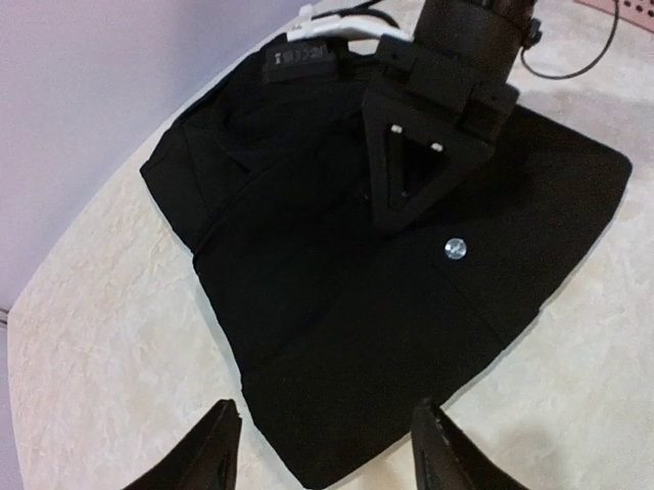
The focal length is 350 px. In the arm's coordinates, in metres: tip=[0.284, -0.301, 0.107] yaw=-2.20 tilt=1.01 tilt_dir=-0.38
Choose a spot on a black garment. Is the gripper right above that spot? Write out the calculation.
Black garment: at (351, 324)
Going straight down, the gripper lands at: (384, 420)
Offset right in the image ≈ -0.015 m
Offset up in the image ≈ 0.053 m
Image right, in the arm's axes = (cos(yaw), sin(yaw)) = (cos(-2.20), sin(-2.20)) = (-0.589, -0.808)
Image up, in the arm's axes = (-sin(yaw), cos(yaw)) = (0.808, -0.589)
Move = offset right × image right + offset up × image up = -0.015 × (-0.589, -0.808) + 0.053 × (0.808, -0.589) = (0.052, -0.019) m
Goal = tip + move = (0.284, -0.301) + (0.052, -0.019) = (0.336, -0.320) m
Length of the move = √(0.052² + (-0.019)²) = 0.055 m
Lined up (within 0.02 m)? 0.055 ≥ 0.02, so no
